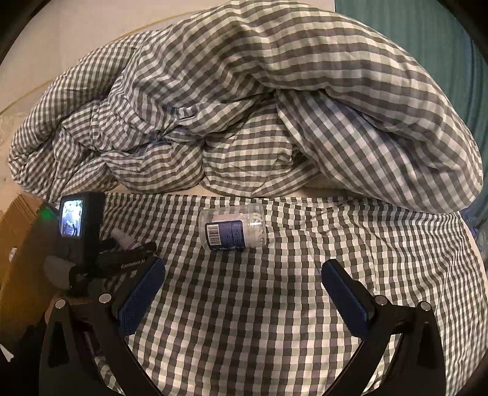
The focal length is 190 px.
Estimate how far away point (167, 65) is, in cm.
20.5
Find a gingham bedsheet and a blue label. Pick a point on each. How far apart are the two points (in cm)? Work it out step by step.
Gingham bedsheet: pixel (249, 322), depth ≈ 19.6 cm
Blue label: pixel (224, 235), depth ≈ 24.2 cm
Gap in the image plane ≈ 10.7 cm
Depth gap = 24.2 - 19.6 = 4.6 cm
Distance = √(gap in the image plane² + depth gap²) = √(10.7² + 4.6²) = 11.6 cm
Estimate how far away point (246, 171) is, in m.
0.313
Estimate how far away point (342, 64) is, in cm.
12.2
